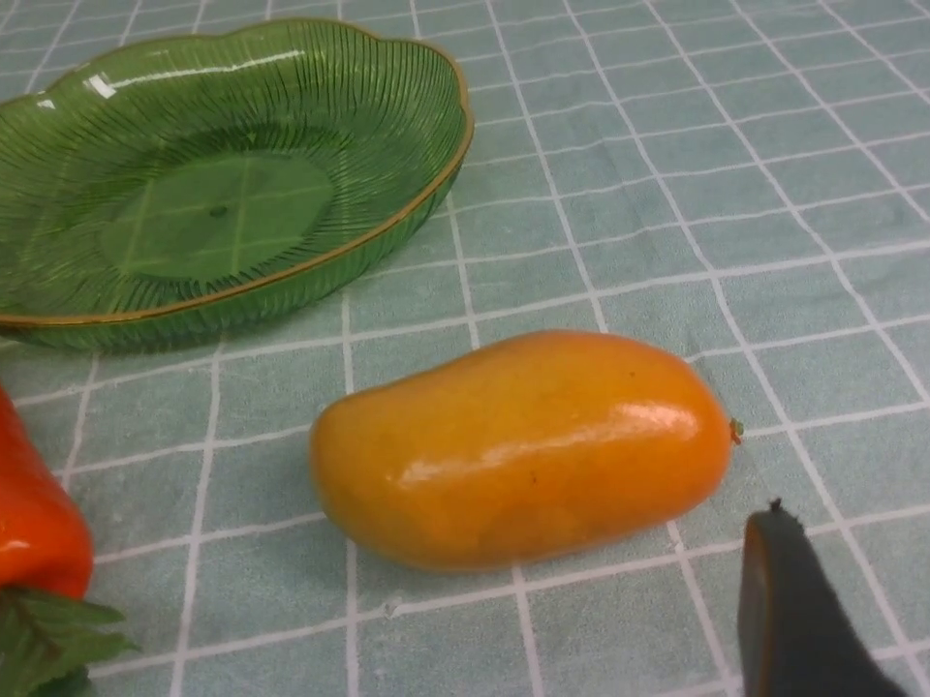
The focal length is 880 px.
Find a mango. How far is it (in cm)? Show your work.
Pixel: (501, 461)
Edge pixels: (328, 517), (710, 390)
Span in the image = √((710 - 328)² + (517 - 390)²) = 403 px
Actual span ≈ 11.1 cm
Distance = focal length × actual span / span in the image = 880 × 11.1 / 403 = 24.2 cm
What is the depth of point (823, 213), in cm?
36.9
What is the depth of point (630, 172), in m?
0.408
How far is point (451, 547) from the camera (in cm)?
23.2
